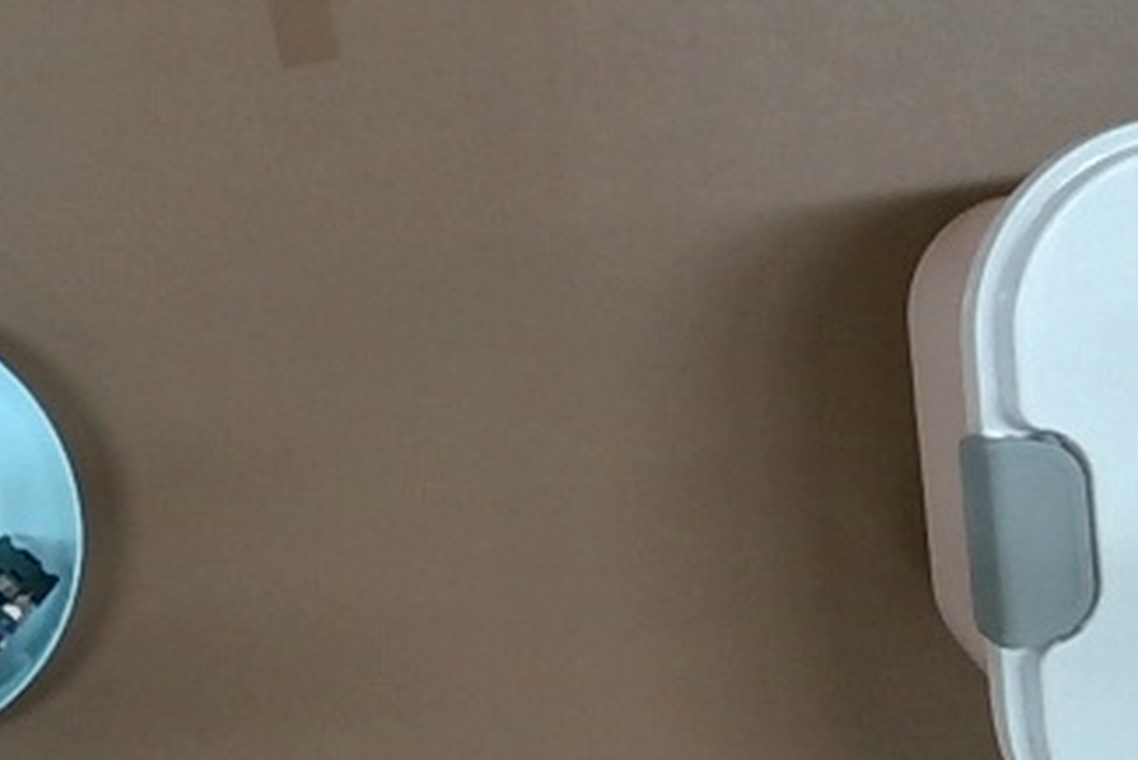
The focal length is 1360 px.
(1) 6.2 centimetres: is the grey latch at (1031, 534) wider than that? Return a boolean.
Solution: false
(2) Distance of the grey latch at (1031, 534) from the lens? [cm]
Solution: Estimated at 40.1 centimetres.
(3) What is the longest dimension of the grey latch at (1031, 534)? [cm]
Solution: About 6.4 centimetres.
